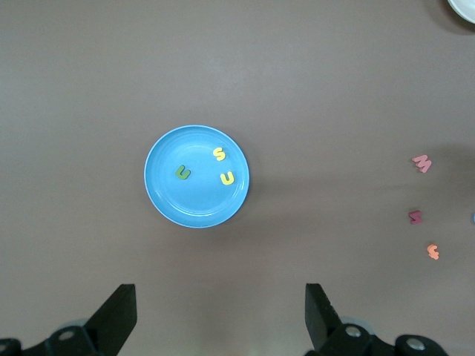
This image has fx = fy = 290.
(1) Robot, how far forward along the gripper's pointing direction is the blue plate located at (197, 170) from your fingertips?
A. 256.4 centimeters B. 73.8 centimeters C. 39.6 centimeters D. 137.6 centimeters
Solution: C
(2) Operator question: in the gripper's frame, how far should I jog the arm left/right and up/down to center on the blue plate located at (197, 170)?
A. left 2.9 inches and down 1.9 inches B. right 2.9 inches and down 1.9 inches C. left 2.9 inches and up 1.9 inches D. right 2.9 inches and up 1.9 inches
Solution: C
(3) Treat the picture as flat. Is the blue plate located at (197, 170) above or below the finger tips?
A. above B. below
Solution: A
